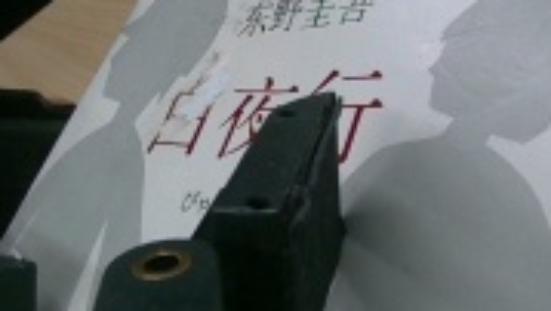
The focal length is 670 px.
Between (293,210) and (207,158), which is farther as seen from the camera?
(207,158)

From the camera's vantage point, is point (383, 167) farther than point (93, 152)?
No

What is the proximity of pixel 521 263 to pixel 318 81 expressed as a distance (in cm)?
6.6

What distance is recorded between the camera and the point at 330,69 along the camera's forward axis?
13.8 cm

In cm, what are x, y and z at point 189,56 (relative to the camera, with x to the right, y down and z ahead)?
(-2.2, -2.6, 18.6)

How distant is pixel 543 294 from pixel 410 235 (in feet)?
0.074

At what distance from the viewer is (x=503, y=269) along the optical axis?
8.5 cm

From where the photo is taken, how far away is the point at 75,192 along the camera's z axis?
185 mm

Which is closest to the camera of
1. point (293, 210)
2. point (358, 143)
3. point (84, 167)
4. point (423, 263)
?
point (293, 210)

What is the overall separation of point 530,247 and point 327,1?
91 millimetres

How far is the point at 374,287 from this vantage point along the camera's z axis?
0.322 feet

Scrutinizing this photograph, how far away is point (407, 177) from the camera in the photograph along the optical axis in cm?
10.2

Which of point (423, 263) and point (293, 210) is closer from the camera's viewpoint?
point (293, 210)

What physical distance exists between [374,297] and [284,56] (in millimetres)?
74

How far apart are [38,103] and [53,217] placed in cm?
6.6

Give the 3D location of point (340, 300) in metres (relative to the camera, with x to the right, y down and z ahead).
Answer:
(0.010, 0.021, 0.101)

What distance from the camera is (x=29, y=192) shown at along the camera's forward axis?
7.83 inches

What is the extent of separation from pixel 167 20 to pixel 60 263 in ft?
0.246

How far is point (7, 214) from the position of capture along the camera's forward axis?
0.216 m

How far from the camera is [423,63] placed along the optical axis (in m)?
0.117

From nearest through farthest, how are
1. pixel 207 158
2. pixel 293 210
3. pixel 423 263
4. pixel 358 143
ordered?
pixel 293 210
pixel 423 263
pixel 358 143
pixel 207 158

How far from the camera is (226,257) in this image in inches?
2.87

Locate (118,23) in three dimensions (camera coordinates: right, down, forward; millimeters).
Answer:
(-94, -82, 439)
